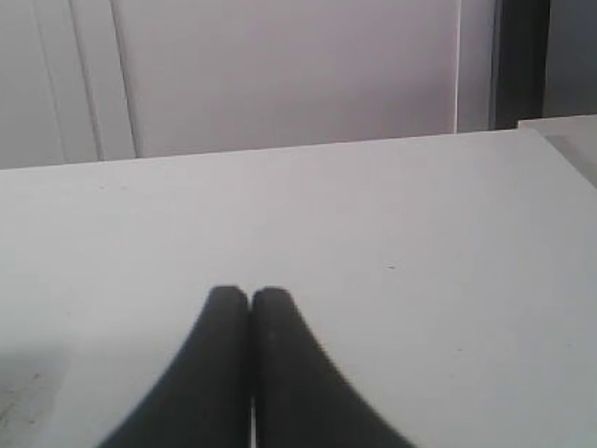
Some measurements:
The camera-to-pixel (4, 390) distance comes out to 433 millimeters.
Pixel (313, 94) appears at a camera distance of 943 millimeters.
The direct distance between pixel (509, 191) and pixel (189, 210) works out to 284 millimeters.
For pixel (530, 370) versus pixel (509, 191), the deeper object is pixel (509, 191).
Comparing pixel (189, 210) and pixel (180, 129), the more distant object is pixel (180, 129).
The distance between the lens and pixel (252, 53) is 912 millimeters.
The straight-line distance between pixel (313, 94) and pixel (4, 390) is 613 millimeters.
